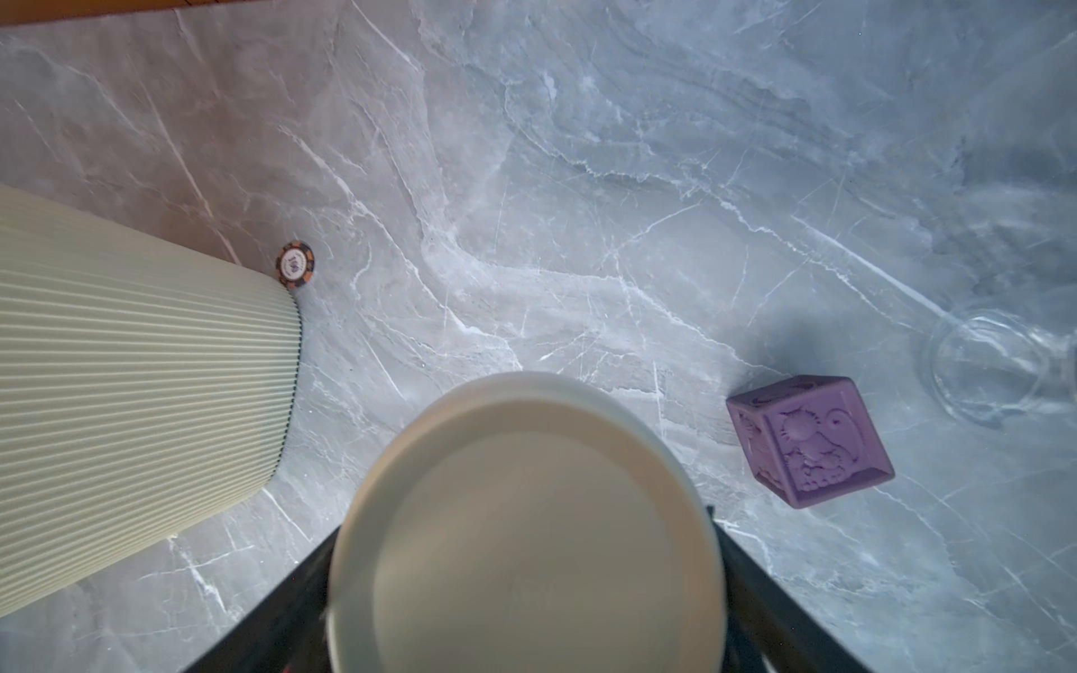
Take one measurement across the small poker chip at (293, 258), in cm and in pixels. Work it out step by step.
Actual span ≈ 4.1 cm
Edge pixels: (289, 242), (300, 287)
Apparent span = √((300 - 289)² + (287 - 242)²) = 46 px
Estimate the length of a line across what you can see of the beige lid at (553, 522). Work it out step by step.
Actual span ≈ 7.3 cm
Edge pixels: (343, 522), (710, 522)
Apparent span = 710 - 343 = 367 px
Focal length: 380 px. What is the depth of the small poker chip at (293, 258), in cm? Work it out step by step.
Distance = focal length × actual span / apparent span = 380 × 4.1 / 46 = 33.9 cm
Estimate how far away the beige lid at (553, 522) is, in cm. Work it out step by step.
Distance = focal length × actual span / apparent span = 380 × 7.3 / 367 = 7.6 cm
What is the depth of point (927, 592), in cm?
24.3
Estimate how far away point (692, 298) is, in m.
0.28
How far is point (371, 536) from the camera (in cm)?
7.6
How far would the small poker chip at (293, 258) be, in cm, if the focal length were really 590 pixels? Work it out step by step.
Distance = focal length × actual span / apparent span = 590 × 4.1 / 46 = 52.6 cm
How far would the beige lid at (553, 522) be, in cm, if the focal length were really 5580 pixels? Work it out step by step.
Distance = focal length × actual span / apparent span = 5580 × 7.3 / 367 = 111.0 cm
